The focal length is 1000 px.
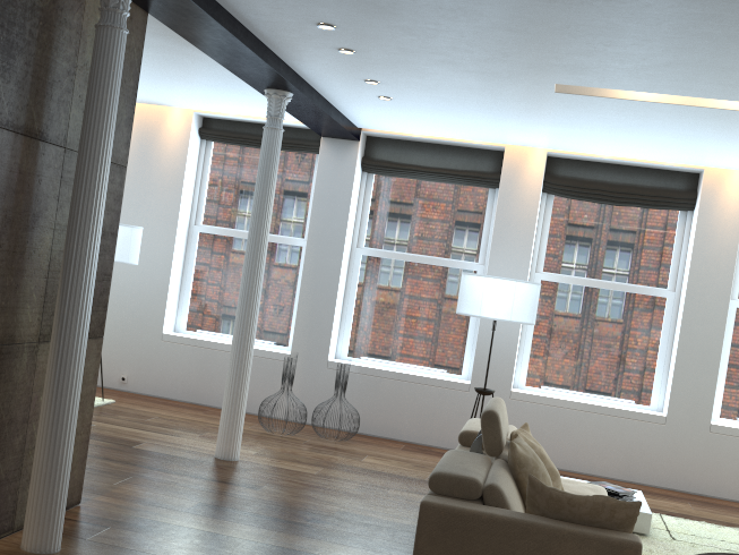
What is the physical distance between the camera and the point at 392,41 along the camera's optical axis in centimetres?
609

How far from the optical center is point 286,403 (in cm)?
1014

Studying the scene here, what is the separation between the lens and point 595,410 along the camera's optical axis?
9605 mm

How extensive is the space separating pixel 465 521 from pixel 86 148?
2.53 meters

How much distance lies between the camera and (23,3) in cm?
452

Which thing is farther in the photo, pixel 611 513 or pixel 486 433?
pixel 486 433

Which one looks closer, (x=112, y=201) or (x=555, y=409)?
(x=112, y=201)

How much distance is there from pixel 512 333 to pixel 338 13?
4885 mm

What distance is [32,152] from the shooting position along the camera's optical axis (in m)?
4.77

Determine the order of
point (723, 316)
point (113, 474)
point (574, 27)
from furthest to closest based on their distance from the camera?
1. point (723, 316)
2. point (113, 474)
3. point (574, 27)

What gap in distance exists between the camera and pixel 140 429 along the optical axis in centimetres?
846

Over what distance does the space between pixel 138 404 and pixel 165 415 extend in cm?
49

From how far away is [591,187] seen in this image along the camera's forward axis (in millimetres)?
9864

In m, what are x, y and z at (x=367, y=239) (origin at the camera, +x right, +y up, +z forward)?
(-0.03, 0.39, 10.41)

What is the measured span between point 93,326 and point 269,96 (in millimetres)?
2799

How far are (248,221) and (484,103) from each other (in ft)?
12.2

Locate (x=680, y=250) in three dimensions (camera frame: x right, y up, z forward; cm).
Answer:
(300, 25, 985)

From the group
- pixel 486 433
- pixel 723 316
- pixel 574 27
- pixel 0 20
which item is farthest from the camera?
pixel 723 316

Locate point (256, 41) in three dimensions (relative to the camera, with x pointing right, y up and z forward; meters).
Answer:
(-0.73, 1.52, 6.48)

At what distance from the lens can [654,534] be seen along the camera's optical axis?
7.37m

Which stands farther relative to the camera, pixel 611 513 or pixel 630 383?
pixel 630 383

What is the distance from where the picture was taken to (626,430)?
955 centimetres

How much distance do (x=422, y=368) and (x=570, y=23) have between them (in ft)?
18.2
